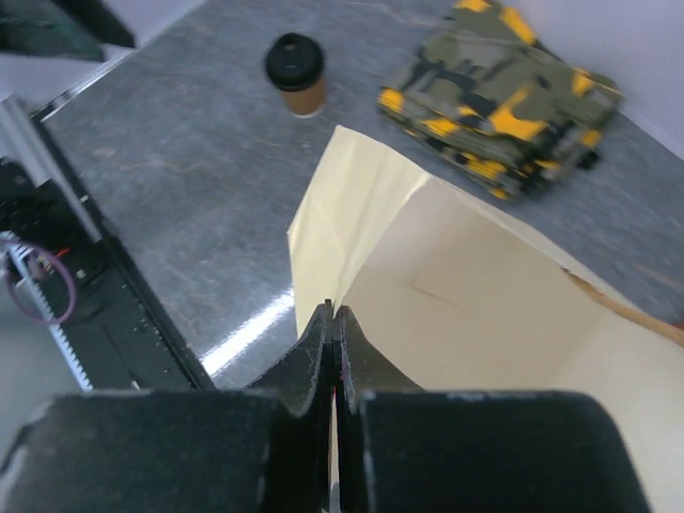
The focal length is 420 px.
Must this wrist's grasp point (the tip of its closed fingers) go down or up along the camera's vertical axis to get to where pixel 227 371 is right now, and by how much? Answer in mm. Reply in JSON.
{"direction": "down", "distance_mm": 134}

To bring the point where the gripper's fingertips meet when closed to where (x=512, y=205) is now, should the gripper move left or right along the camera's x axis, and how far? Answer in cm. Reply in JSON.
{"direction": "right", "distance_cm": 24.6}

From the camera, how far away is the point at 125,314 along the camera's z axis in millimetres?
605

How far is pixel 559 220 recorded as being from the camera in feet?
1.894

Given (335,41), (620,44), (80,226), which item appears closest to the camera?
(620,44)

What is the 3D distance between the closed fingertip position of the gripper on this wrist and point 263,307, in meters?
0.454

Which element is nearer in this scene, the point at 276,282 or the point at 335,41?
the point at 276,282

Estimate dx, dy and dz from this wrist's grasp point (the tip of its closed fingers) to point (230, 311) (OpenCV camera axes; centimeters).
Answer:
(-15.3, 5.5, 44.2)

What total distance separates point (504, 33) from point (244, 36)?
1.431ft

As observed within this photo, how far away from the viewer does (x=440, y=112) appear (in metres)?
0.596

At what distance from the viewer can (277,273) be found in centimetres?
60.0

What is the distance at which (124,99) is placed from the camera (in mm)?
723

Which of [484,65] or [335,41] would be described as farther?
[335,41]

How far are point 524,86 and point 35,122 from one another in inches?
32.14

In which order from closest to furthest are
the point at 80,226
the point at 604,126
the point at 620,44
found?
the point at 620,44 → the point at 604,126 → the point at 80,226

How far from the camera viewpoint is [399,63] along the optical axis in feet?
2.238

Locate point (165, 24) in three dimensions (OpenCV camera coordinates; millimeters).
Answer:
(-325, -434, 769)

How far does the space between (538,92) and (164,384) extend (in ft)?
2.184

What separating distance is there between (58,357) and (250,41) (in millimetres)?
595

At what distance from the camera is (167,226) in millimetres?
641

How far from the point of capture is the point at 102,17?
0.369 metres

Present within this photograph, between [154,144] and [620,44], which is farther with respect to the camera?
[154,144]

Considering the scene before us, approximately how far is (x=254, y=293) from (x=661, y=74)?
2.031 ft

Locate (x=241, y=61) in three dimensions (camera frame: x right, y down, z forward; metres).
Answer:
(-0.171, -0.339, 0.718)

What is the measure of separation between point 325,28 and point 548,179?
453 mm

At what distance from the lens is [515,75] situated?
605 mm

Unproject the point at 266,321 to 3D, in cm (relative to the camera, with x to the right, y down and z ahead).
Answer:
(-10.2, 8.8, 58.1)
